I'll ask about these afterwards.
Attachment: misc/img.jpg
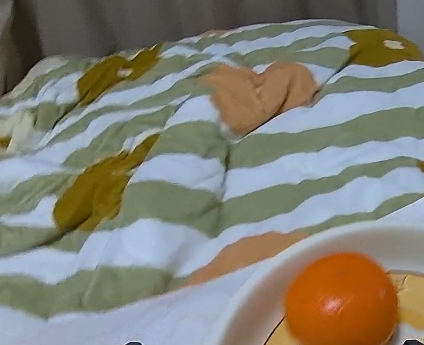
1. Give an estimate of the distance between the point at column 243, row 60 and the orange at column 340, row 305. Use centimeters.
81.7
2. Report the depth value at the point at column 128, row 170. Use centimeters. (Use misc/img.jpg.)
64.6
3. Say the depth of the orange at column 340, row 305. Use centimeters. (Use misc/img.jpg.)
17.0
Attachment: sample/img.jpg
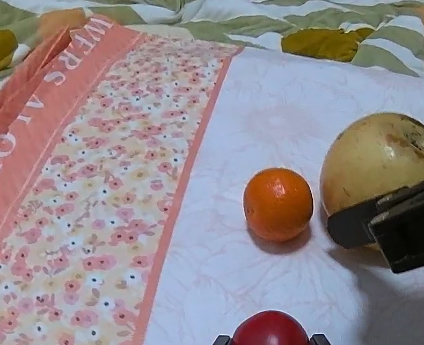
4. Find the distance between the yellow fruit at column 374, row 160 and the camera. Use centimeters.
17.2
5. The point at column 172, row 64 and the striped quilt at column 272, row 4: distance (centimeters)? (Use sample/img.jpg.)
65.7
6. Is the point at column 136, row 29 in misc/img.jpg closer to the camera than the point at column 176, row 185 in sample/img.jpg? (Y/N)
N
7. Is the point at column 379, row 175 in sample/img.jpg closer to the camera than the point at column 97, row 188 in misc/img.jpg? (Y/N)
Y
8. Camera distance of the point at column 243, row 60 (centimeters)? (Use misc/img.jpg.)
91.9
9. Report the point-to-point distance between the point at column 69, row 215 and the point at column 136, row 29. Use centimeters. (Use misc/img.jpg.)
80.3
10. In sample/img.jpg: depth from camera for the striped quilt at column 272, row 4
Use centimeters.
90.5
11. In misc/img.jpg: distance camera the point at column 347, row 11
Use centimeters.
123.6
